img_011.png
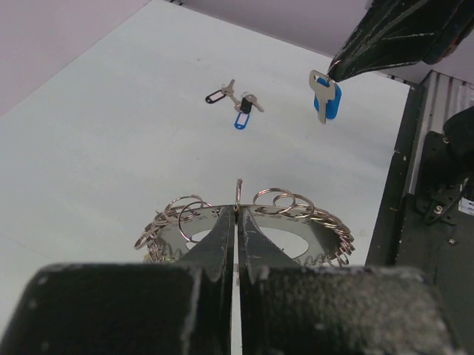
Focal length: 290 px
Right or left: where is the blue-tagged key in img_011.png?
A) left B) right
B
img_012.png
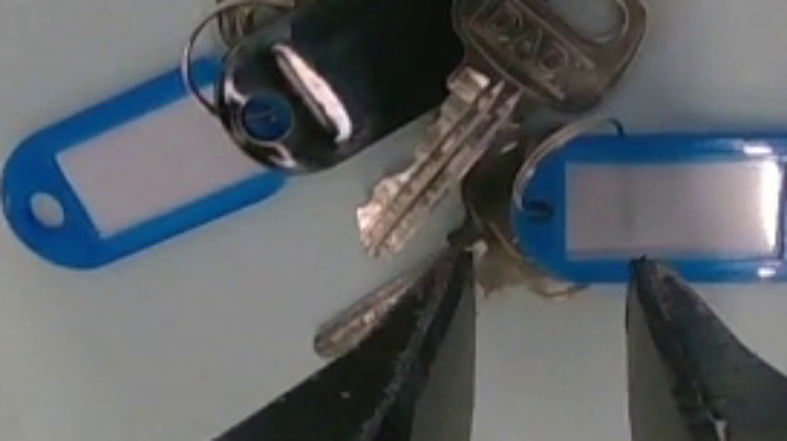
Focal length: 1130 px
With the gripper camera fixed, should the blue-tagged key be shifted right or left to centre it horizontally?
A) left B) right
B
